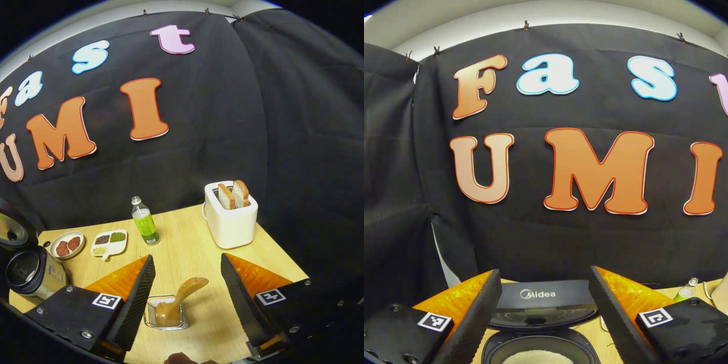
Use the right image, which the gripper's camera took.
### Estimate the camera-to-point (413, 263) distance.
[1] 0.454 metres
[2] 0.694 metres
[2]

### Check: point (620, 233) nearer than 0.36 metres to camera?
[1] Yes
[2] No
[2]

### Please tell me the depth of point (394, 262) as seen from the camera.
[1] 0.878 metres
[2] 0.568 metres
[2]

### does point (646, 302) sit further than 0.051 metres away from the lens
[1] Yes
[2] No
[1]

